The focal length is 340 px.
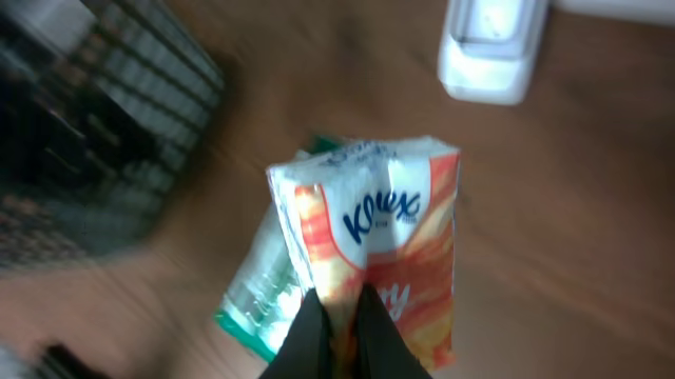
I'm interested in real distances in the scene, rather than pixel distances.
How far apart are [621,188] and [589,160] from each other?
43mm

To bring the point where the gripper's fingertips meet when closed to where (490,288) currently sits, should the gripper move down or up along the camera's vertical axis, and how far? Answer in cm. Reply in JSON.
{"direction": "down", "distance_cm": 8.0}

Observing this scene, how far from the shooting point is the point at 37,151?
0.327 metres

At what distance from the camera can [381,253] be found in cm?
8.9

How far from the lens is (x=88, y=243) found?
0.431 meters

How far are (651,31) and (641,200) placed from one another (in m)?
0.203

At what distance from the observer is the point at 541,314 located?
0.365m

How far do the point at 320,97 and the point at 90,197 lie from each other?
1.070ft

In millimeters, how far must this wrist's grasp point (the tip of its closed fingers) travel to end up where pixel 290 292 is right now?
366

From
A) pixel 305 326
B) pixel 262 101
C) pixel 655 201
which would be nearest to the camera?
pixel 305 326

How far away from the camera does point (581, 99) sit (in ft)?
1.314

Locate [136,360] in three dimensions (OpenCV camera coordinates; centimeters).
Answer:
(-30.0, 26.3, 51.5)

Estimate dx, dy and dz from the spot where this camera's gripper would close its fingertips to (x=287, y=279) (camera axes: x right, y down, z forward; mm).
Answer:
(-61, 85, 353)

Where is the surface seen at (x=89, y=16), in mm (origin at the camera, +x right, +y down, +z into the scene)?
(-229, -160, 316)

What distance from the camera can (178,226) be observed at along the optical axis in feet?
1.787

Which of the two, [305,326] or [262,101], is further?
[262,101]

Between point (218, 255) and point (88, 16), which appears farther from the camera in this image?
point (218, 255)

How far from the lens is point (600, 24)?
0.413 m

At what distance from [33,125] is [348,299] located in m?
0.376

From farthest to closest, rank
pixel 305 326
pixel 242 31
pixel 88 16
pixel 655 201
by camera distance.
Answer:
1. pixel 242 31
2. pixel 655 201
3. pixel 88 16
4. pixel 305 326

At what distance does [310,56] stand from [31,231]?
1.382 feet

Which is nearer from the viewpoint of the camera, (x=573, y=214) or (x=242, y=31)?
(x=573, y=214)

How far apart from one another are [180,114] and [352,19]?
0.966 ft

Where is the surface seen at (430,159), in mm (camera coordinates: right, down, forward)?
(25, -7, 88)

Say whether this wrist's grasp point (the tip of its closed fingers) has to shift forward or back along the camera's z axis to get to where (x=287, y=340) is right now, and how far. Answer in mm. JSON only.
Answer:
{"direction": "back", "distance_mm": 30}

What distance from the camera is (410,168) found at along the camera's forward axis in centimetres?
8.7

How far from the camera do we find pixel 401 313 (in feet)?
0.322
